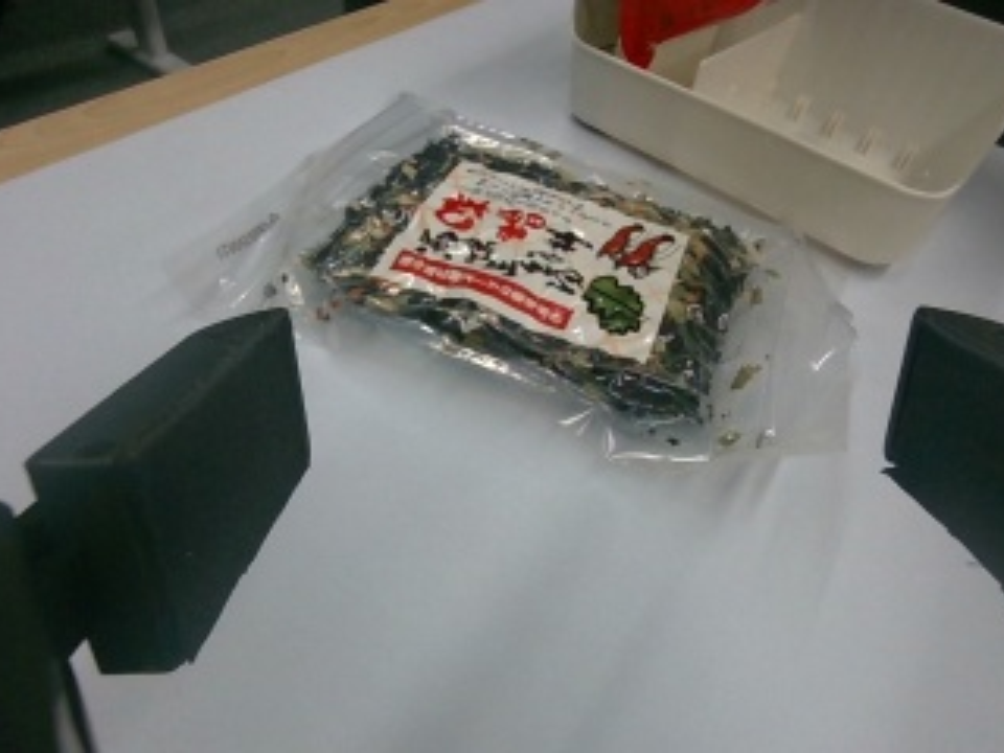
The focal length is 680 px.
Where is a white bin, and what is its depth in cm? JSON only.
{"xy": [829, 105], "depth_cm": 43.6}
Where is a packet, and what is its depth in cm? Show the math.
Location: (440, 230)
Edge pixels: (274, 191), (846, 397)
Apparent span = sqrt((846 - 274)^2 + (397 - 191)^2) = 608 px
True span ≈ 28.1 cm
Depth = focal length * true span / apparent span = 680 * 28.1 / 608 = 31.4 cm
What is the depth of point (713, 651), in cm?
21.1
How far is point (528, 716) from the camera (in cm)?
19.0
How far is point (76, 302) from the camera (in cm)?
26.5
